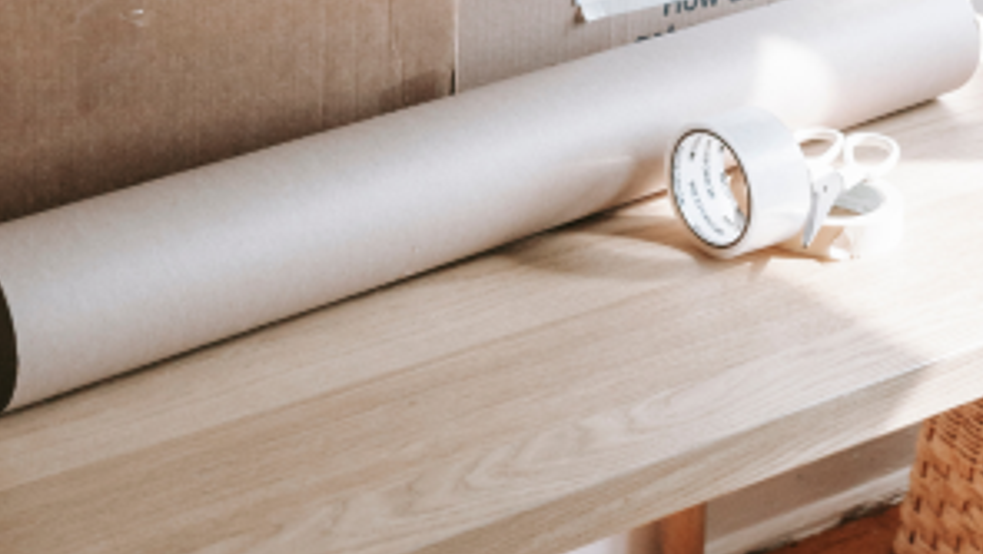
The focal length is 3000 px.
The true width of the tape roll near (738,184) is 0.09 m.
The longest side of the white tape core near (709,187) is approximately 0.07 m.
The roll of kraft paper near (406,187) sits 1.84 m from the camera.
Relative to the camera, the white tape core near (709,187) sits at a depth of 1.95 m.
